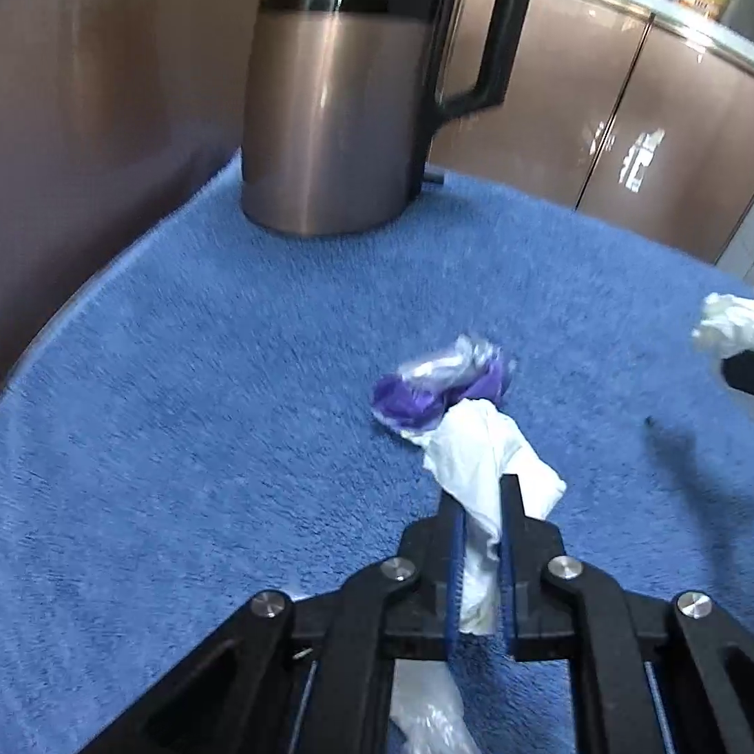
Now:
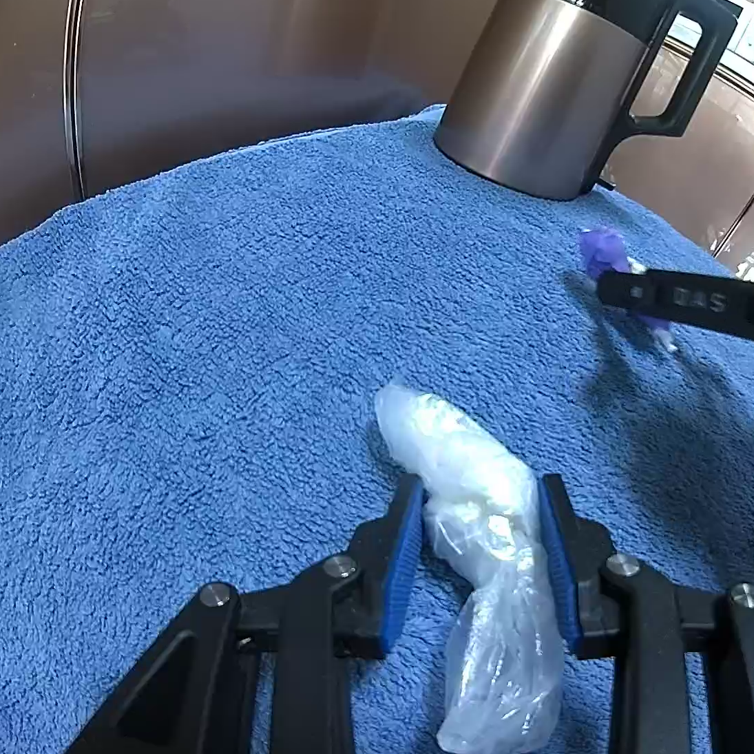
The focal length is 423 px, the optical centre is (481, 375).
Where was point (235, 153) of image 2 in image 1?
[59, 330]
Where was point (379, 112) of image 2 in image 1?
[189, 182]
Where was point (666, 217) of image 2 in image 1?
[532, 141]
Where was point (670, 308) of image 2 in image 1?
moved
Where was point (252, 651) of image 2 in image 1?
on the gripper
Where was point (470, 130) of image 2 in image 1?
[269, 188]
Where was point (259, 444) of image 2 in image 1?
hidden
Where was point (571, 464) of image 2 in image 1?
hidden
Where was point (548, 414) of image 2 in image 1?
hidden
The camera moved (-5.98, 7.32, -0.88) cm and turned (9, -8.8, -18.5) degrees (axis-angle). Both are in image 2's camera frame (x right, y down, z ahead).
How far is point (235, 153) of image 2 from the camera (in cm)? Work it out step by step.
In image 1: (59, 330)
Lens distortion: too large to triangulate
Depth by eye: about 23.1 cm
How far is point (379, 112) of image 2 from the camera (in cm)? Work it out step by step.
In image 1: (189, 182)
Lens distortion: too large to triangulate
Depth by eye: about 40.1 cm
